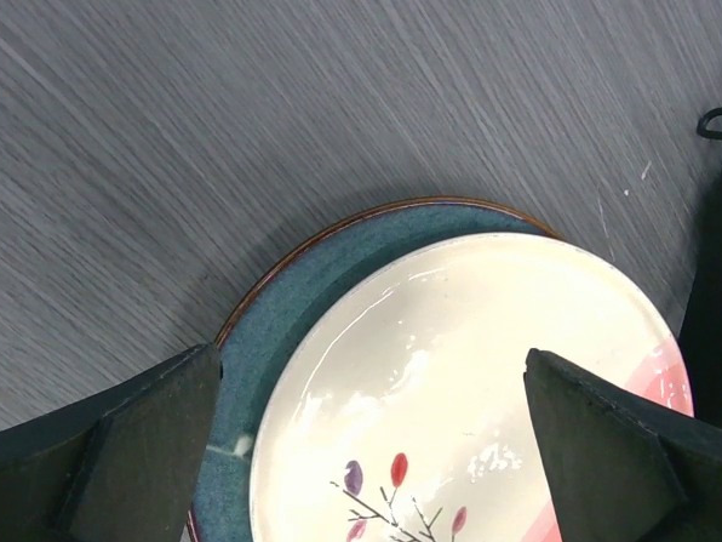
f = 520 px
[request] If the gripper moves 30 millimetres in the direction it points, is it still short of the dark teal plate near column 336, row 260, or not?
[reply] yes
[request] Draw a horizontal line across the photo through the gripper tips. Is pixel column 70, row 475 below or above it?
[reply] Pixel column 70, row 475 appears below the gripper tips in the photo.
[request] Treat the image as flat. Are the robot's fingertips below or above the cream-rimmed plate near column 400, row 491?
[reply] The robot's fingertips appear above the cream-rimmed plate near column 400, row 491 in the image.
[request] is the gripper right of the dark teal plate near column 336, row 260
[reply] yes
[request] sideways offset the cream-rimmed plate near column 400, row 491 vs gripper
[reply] Just about 12 millimetres to the right.
